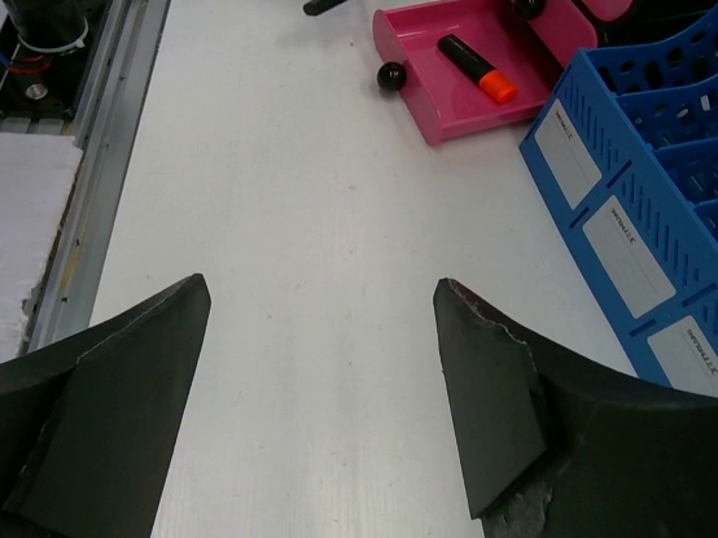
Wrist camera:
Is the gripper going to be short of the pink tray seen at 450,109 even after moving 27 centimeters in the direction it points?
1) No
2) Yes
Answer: 2
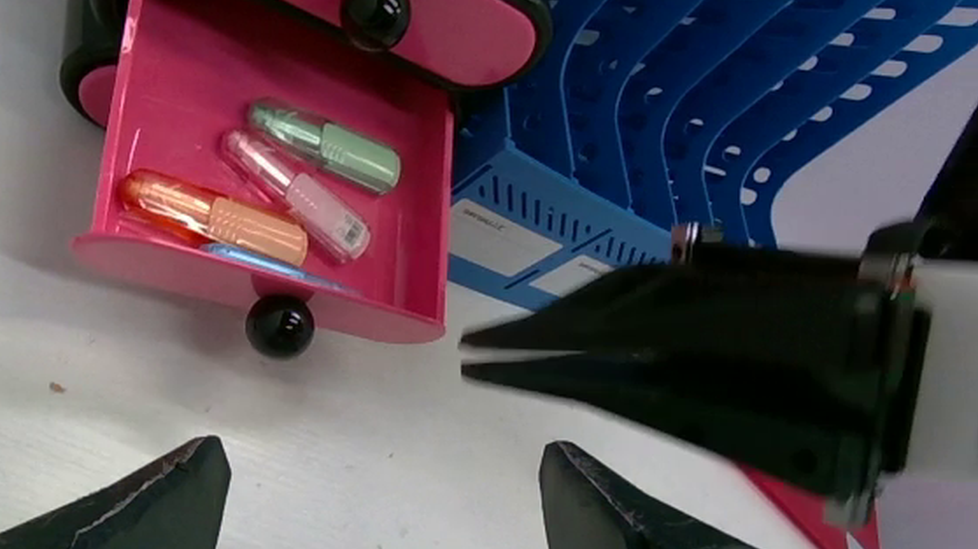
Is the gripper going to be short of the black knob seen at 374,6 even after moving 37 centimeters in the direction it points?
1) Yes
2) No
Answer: 2
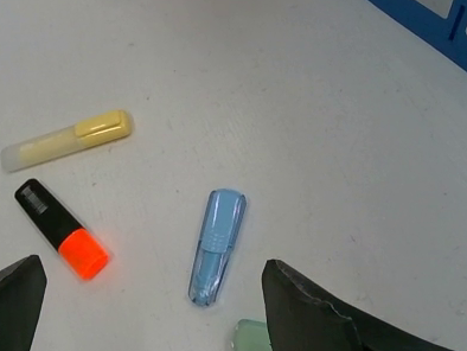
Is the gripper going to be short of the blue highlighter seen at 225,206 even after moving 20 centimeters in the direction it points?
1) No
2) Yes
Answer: 1
